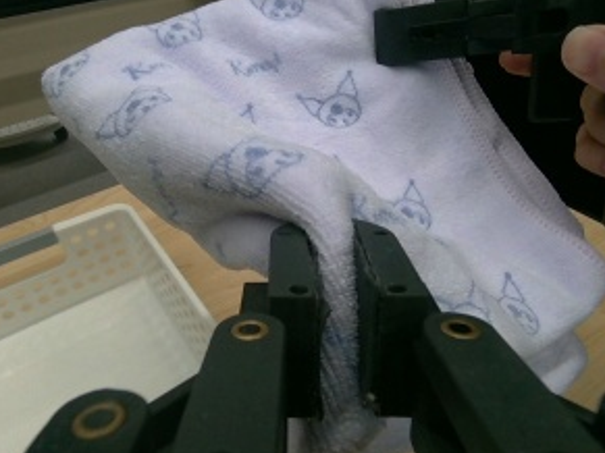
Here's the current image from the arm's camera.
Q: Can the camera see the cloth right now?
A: yes
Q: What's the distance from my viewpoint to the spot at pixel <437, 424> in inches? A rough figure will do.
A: ~3 in
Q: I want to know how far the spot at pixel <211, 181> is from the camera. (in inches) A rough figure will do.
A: ~5 in
